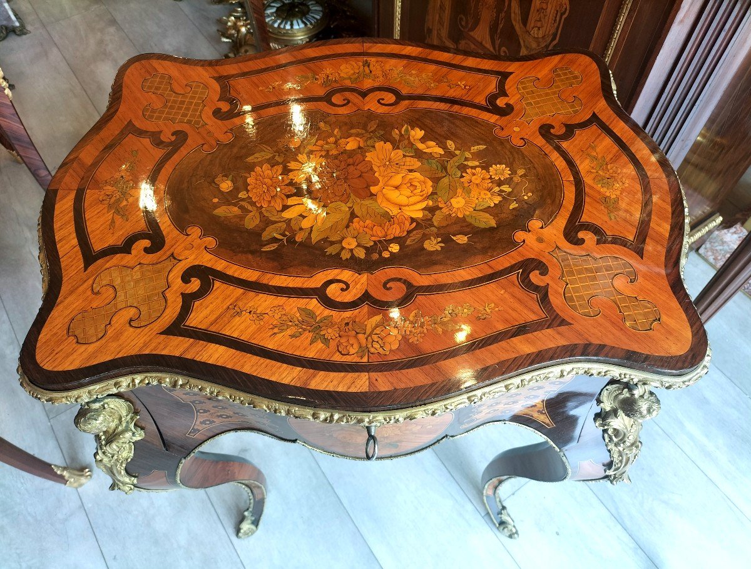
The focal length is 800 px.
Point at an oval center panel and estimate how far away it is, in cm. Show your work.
Position in the image: (364, 191)
Edges: (166, 194), (559, 188)
Size in the image = √((559 - 166)² + (194 - 188)²) = 393 px
Real size ≈ 40.7 cm
Distance from the camera = focal length × real size / size in the image = 800 × 40.7 / 393 = 82.8 cm
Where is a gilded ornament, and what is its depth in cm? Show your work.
Position in the image: (624, 423)
Edges: (616, 482), (629, 384)
Size in the image = √((629 - 616)² + (482 - 384)²) = 99 px
Real size ≈ 9.6 cm
Distance from the camera = focal length × real size / size in the image = 800 × 9.6 / 99 = 77.6 cm
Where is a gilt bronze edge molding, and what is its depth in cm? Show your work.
Position in the image: (365, 419)
Edges: (39, 399), (706, 367)
Size in the image = √((706 - 39)² + (399 - 367)²) = 668 px
Real size ≈ 59.6 cm
Distance from the camera = focal length × real size / size in the image = 800 × 59.6 / 668 = 71.4 cm
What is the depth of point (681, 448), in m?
1.10
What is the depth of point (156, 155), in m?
0.86
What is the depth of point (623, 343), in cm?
72.4
